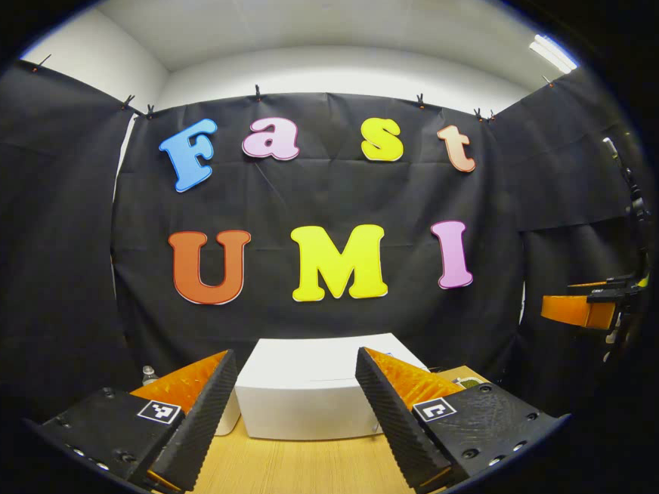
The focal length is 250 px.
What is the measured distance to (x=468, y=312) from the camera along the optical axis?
829mm

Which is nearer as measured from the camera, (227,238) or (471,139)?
(227,238)

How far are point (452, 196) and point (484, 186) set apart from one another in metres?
0.189

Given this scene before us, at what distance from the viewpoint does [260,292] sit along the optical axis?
773 mm

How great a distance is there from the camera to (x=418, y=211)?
34.41 inches

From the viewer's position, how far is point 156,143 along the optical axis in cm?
71.4

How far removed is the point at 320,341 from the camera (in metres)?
0.607

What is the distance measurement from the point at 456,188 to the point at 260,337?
1.003m

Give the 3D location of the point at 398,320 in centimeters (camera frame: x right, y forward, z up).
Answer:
(26.0, 82.8, -30.4)

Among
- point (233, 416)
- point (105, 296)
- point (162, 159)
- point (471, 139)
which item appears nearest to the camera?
point (233, 416)

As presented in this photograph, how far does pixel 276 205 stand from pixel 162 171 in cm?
49.6

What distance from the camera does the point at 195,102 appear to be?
0.767 meters

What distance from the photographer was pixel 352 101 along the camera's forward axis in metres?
0.875

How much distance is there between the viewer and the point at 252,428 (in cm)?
34.8

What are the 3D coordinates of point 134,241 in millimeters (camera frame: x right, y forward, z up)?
(-689, 658, 26)

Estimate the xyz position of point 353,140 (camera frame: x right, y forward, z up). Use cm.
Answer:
(10.3, 86.0, 47.3)

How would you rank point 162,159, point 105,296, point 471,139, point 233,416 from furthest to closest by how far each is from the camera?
point 471,139, point 162,159, point 105,296, point 233,416

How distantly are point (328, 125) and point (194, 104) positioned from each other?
60.0 cm

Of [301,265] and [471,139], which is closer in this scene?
[301,265]

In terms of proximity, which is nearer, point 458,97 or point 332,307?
point 332,307

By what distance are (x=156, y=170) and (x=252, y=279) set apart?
62.3 cm

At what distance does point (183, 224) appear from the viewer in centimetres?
72.8

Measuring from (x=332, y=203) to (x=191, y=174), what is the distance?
1.740 feet
